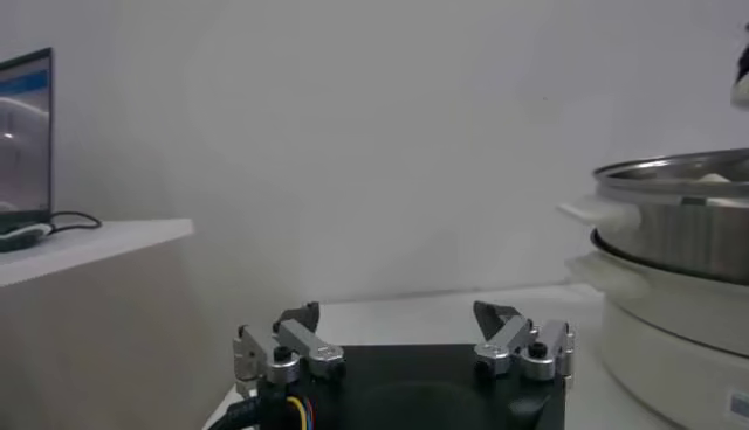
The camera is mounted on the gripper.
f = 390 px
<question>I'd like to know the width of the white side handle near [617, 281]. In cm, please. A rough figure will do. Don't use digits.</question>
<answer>three centimetres</answer>
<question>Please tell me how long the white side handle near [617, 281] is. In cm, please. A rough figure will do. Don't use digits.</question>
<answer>seven centimetres</answer>
